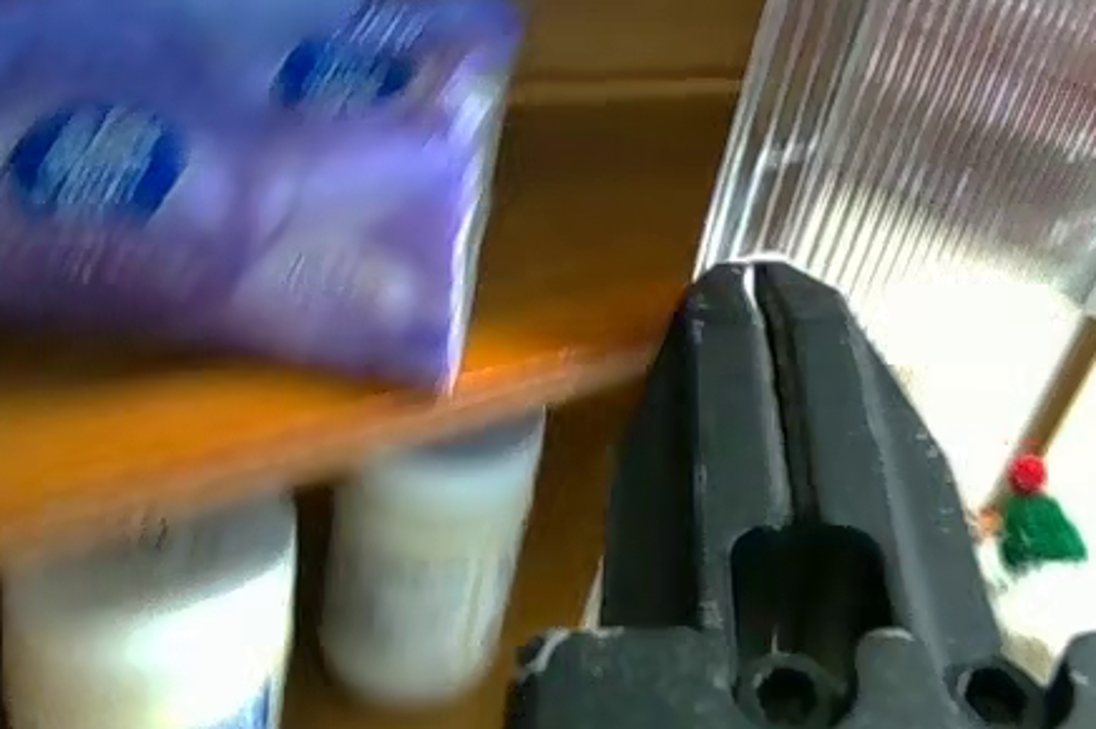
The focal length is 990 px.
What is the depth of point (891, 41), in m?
0.20
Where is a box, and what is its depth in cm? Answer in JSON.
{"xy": [184, 172], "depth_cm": 15.3}
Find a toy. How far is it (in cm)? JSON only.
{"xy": [1031, 524], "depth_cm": 33.1}
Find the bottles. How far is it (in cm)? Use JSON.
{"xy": [423, 544], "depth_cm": 24.8}
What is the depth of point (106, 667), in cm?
18.8
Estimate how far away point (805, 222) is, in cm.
21.9
